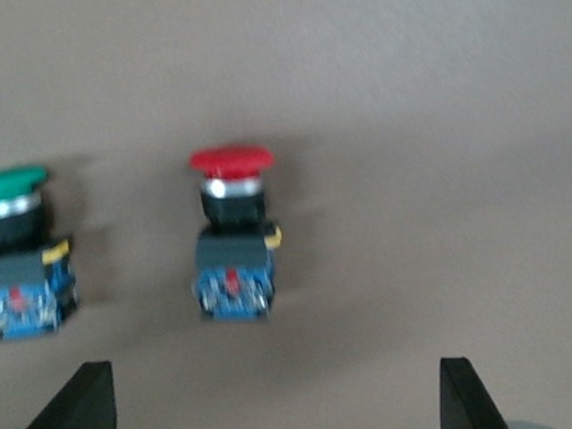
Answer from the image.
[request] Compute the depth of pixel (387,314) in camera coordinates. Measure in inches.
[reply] 11.9
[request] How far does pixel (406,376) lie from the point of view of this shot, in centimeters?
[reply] 30.8
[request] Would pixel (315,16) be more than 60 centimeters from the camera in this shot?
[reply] No.
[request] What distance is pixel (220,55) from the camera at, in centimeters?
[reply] 27.7
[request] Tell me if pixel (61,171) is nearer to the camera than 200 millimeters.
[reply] No.
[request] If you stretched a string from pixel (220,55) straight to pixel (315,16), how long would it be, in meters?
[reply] 0.052
